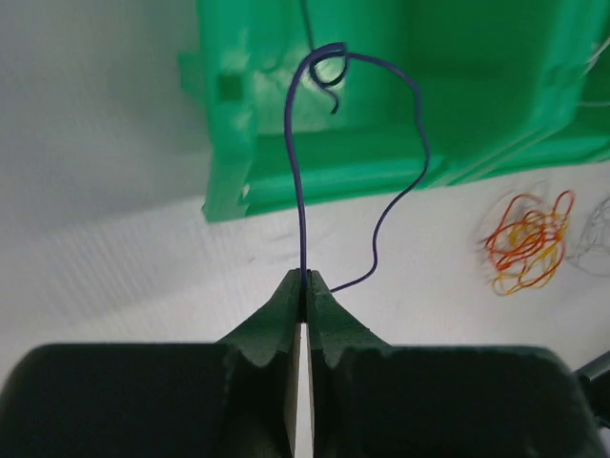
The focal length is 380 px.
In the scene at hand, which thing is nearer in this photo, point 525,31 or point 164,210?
point 525,31

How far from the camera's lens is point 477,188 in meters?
0.251

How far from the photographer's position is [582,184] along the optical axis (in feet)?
0.976

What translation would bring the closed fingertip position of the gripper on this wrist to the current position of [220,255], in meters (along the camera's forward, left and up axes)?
(0.045, 0.043, 0.007)

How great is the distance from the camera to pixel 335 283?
234mm

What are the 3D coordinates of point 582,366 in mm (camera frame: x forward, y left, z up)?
(455, -339, -162)

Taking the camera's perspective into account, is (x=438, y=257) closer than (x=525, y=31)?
No

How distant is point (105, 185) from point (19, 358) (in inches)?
3.71

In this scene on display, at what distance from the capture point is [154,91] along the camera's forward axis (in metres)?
0.153

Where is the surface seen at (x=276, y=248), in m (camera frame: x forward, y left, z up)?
(0.206, 0.017, -0.007)

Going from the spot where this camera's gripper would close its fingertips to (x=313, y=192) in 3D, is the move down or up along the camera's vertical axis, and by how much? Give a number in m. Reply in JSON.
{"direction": "up", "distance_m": 0.035}

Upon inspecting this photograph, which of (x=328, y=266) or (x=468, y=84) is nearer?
(x=468, y=84)

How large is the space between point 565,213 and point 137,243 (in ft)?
1.047

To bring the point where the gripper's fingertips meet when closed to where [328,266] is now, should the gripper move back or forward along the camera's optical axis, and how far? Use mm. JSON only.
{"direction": "forward", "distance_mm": 77}

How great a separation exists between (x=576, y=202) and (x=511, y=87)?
0.223 metres

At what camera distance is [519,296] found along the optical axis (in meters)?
0.327

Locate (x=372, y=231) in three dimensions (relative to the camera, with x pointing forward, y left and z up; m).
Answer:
(0.229, -0.039, 0.002)

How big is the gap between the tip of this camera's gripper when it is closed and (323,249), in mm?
72

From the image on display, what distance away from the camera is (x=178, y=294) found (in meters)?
0.194

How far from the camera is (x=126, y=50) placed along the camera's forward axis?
5.64 inches

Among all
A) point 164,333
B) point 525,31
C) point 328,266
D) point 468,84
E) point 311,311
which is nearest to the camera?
point 311,311

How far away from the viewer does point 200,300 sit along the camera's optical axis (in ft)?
0.657

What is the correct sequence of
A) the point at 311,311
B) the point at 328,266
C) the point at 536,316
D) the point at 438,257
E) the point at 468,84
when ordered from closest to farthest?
the point at 311,311 < the point at 468,84 < the point at 328,266 < the point at 438,257 < the point at 536,316

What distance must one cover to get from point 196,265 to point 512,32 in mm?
168

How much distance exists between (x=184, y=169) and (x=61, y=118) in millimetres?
50

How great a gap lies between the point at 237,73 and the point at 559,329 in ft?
1.411

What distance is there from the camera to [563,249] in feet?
1.059
